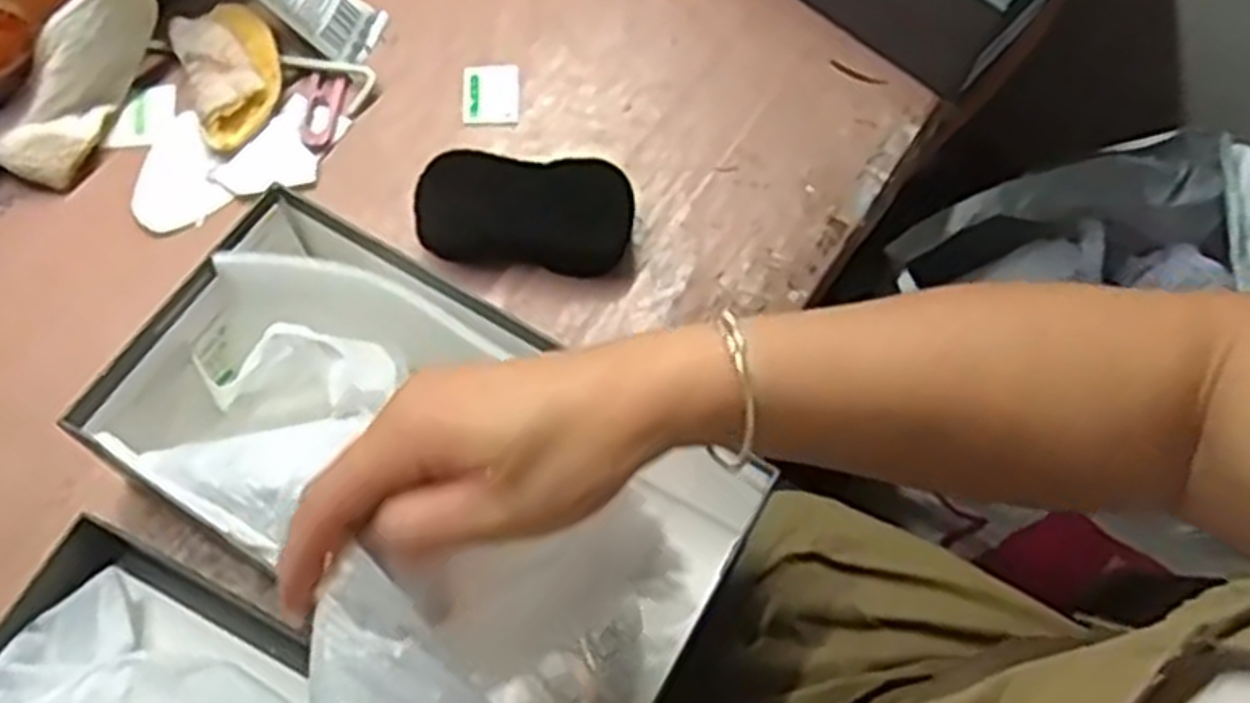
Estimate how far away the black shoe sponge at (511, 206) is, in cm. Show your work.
Endpoints: (413, 206), (634, 222)
Real span: about 13.2 cm
Span in the image = sqrt((634 - 413)^2 + (222 - 206)^2) = 222 px
Focal length: about 1080 px
Distance from the camera = focal length * real span / span in the image = 1080 * 13.2 / 222 = 64.2 cm
